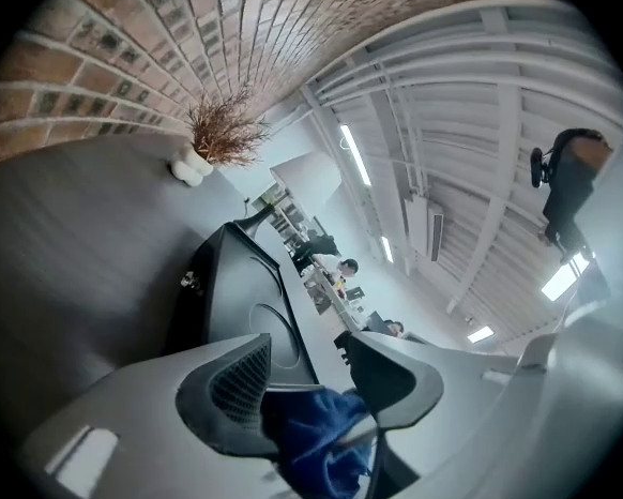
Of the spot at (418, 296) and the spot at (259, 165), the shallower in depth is the spot at (259, 165).
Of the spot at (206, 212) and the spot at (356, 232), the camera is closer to the spot at (206, 212).
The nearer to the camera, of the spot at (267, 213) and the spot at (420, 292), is the spot at (267, 213).
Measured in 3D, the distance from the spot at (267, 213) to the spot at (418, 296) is 476 cm.
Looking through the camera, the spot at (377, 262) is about 475 cm away.
